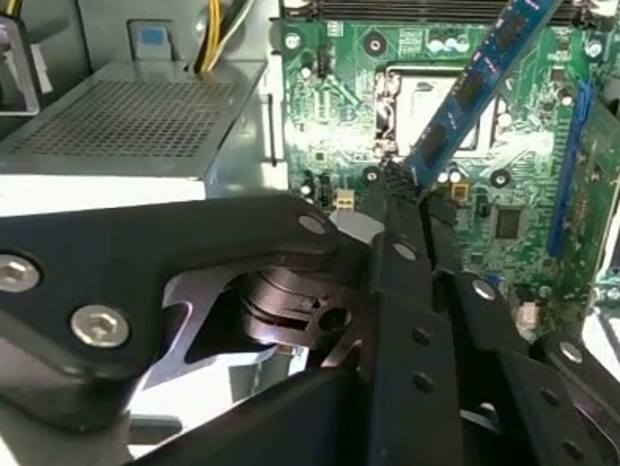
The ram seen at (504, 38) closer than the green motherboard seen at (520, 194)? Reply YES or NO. YES
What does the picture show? A black robotic gripper holds a blue memory stick over a green motherboard inside an open computer case.
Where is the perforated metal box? It is to the left of the green circuit board, inside the computer case.
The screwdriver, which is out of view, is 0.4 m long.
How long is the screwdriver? 0.4 m
